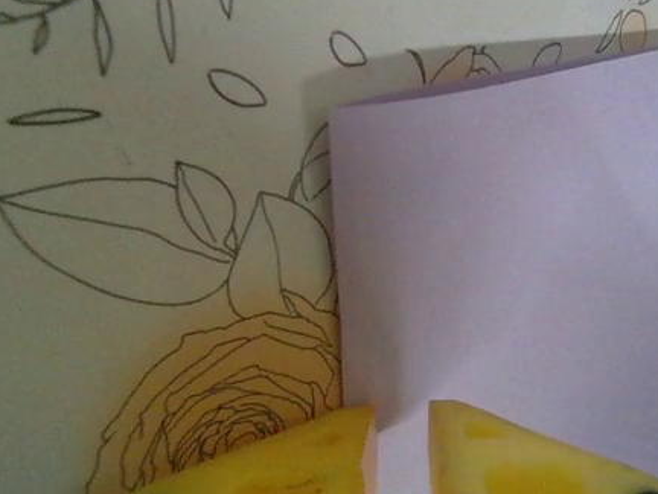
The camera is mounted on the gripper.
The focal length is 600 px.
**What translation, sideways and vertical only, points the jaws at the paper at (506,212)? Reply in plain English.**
Move the gripper 1.7 centimetres to the right and 2.8 centimetres up.

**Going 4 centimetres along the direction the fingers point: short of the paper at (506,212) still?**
No.

